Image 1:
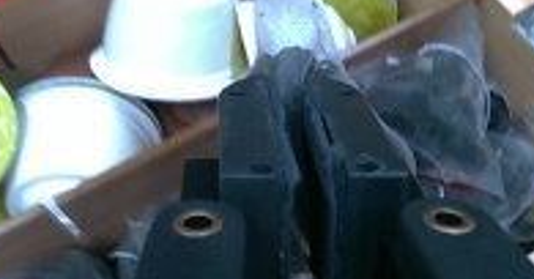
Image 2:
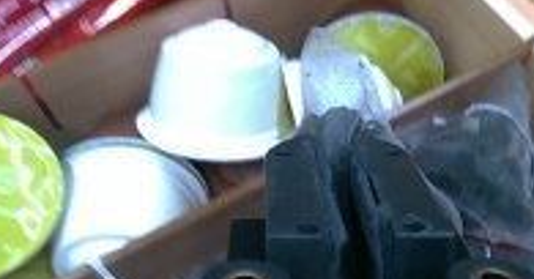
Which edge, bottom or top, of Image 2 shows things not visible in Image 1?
top
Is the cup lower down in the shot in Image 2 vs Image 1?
yes
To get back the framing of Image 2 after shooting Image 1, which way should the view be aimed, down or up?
up
